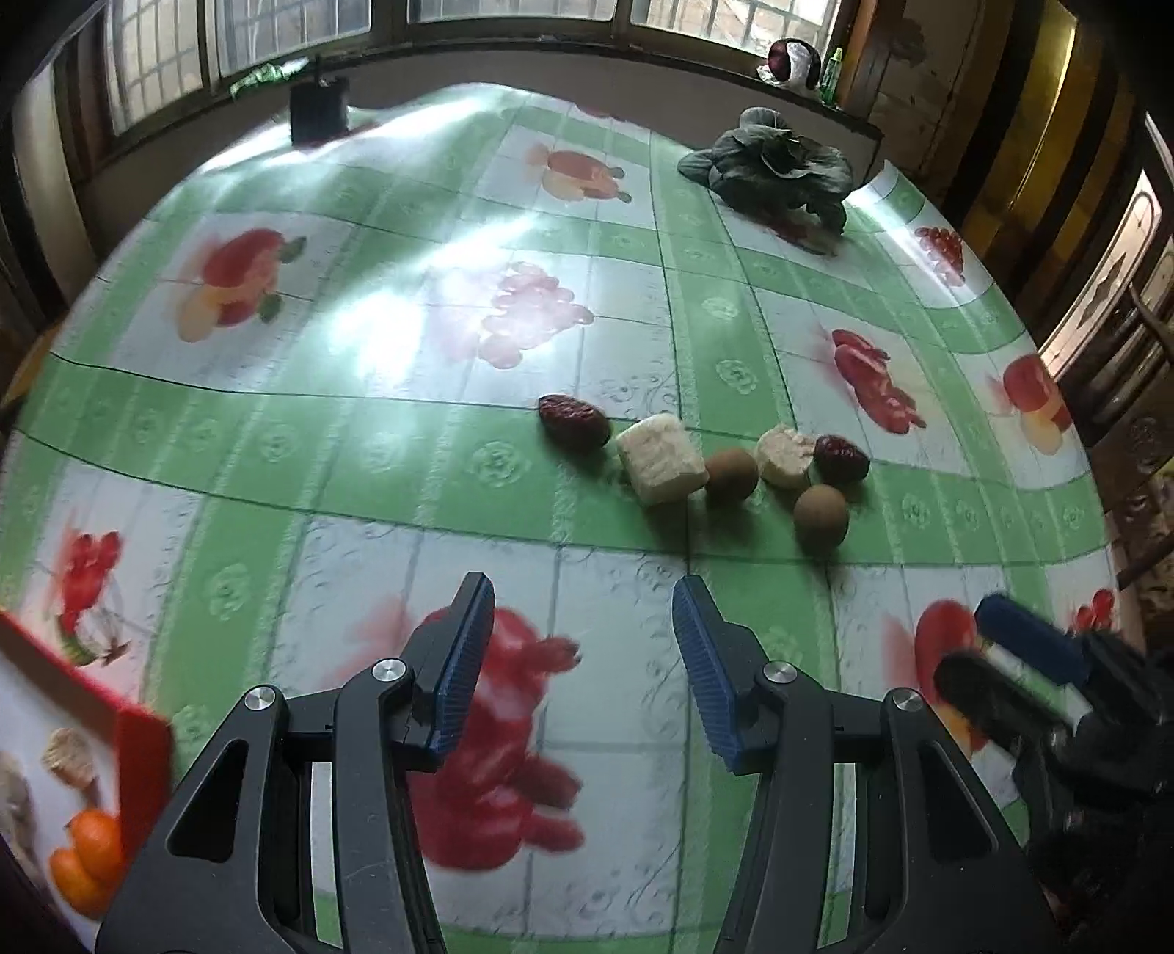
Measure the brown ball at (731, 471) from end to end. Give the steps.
Actual size ≈ 2.0 cm
Endpoints: (731, 447), (733, 502)
Apparent size = √((733 - 731)² + (502 - 447)²) = 55 px
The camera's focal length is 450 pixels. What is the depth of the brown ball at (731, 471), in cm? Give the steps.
Depth = focal length × actual size / apparent size = 450 × 2.0 / 55 = 16.4 cm
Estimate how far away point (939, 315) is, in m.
0.304
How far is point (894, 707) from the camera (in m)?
0.061
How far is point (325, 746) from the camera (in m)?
0.063
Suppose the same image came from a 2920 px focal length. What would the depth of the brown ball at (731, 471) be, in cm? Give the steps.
Depth = focal length × actual size / apparent size = 2920 × 2.0 / 55 = 106.2 cm
